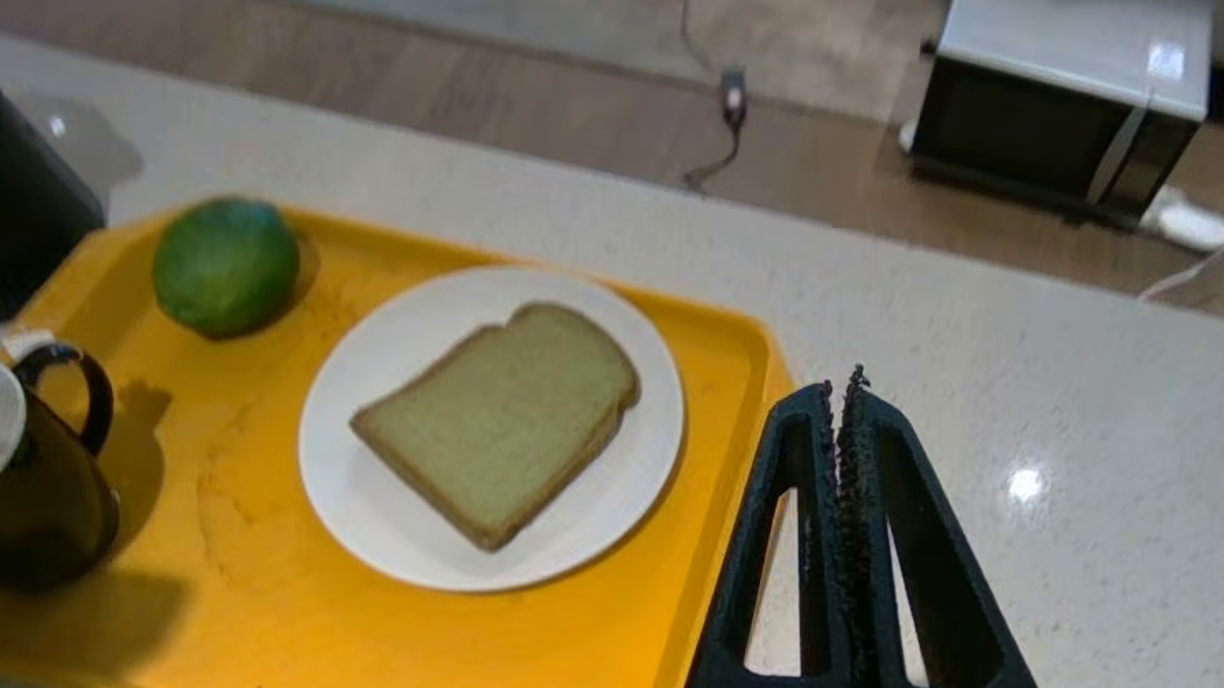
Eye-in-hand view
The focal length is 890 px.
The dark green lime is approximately 8.1 centimetres in width.
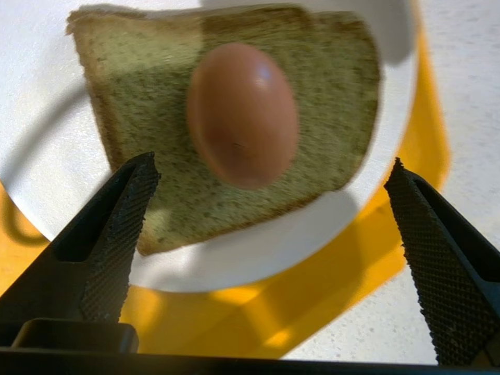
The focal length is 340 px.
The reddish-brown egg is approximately 4.4 centimetres in width.
